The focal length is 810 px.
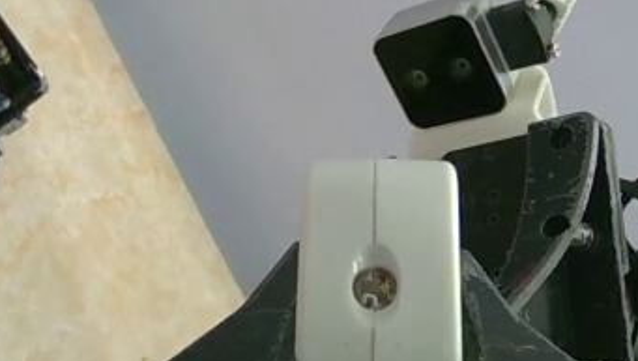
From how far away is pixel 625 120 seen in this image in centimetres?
80.2

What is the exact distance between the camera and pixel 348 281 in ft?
0.32

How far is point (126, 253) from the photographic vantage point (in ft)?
2.38

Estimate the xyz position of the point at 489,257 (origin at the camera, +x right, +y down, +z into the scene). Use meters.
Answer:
(0.054, 0.024, 0.254)

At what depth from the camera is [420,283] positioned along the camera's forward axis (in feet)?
0.31

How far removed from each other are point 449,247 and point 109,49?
2.616 ft

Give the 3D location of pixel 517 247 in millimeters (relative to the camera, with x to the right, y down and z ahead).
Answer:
(57, 19, 227)

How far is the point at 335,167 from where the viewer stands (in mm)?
102

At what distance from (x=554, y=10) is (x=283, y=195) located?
2.096 feet

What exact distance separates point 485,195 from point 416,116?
0.170ft

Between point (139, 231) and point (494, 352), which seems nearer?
point (494, 352)

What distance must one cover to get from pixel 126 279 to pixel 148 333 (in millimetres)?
50

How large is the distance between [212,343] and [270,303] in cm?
1.4

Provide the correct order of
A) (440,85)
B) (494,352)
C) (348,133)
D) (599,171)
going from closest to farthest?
(494,352) < (599,171) < (440,85) < (348,133)

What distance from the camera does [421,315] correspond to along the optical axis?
9.5 centimetres

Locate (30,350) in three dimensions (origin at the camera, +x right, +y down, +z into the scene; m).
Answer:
(-0.199, 0.119, 0.582)

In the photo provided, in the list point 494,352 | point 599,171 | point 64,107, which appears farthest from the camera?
point 64,107

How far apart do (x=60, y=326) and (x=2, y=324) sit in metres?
0.06

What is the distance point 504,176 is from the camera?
266 millimetres

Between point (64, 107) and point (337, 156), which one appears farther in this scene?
point (337, 156)

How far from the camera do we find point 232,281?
880 millimetres

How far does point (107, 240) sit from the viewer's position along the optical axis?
28.08 inches

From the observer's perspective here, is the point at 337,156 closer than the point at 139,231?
No
